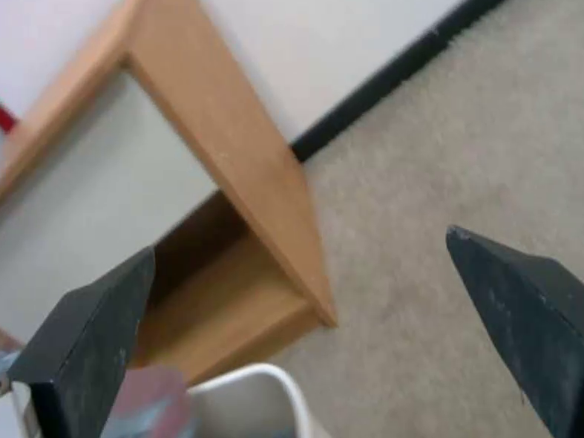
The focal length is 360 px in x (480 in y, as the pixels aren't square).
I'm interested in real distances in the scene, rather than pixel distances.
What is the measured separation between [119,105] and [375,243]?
450 mm

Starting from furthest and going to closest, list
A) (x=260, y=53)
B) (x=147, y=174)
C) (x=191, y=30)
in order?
1. (x=260, y=53)
2. (x=191, y=30)
3. (x=147, y=174)

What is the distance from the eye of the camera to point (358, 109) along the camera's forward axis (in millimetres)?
856

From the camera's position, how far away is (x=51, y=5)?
0.645 m

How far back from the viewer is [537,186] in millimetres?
545

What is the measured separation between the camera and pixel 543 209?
1.726ft

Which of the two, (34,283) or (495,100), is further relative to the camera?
(495,100)

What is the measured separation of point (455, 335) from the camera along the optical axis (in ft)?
1.670

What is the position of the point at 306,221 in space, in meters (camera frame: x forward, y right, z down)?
(0.695, 0.027, 0.004)

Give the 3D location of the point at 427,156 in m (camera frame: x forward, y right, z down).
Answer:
(0.684, 0.250, -0.088)

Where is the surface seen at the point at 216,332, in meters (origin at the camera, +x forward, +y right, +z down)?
(0.667, -0.142, 0.159)

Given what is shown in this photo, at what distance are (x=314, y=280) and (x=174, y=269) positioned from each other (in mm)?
395

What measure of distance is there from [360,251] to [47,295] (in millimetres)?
508

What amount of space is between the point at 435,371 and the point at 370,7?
56.3 centimetres

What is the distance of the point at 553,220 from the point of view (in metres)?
0.512

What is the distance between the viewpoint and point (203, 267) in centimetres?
77.8

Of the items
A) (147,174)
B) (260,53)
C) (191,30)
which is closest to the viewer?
(147,174)

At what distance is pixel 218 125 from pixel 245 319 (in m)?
0.280

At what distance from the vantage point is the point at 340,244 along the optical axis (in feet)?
2.287

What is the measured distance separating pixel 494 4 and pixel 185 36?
658 millimetres

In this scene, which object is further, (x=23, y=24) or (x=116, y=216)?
(x=23, y=24)

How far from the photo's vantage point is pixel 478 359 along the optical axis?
48.0 cm

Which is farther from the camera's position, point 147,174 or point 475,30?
point 475,30
